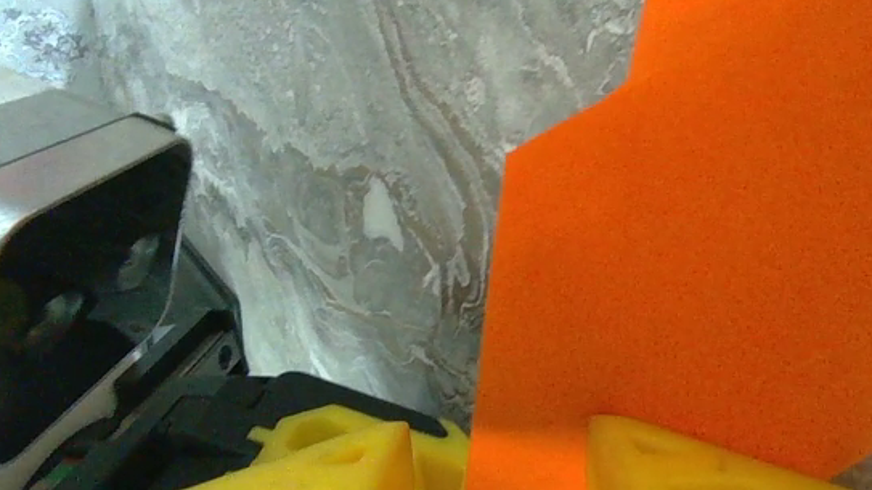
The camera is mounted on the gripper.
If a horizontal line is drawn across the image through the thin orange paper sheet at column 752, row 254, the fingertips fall below it.
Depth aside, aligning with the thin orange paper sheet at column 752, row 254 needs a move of 0.026 metres right and 0.039 metres up.
